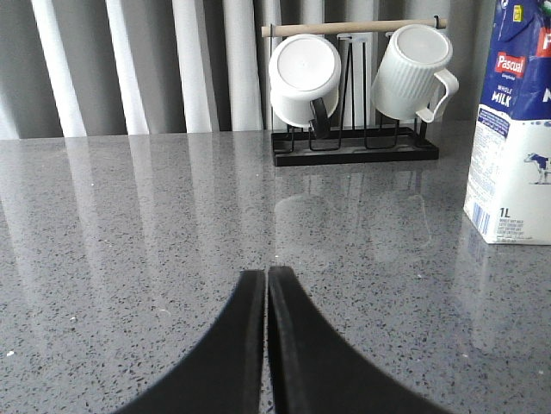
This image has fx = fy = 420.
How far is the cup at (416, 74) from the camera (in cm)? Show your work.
Physical size ≈ 9.8 cm
Endpoints: (382, 61), (457, 90)
Size in pixels = sqrt((457 - 382)^2 + (90 - 61)^2) = 80 px
Depth = focal length * physical size / size in pixels = 420 * 9.8 / 80 = 51.5 cm
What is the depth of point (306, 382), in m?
0.06
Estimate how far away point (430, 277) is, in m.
0.32
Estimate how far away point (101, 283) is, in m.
0.33
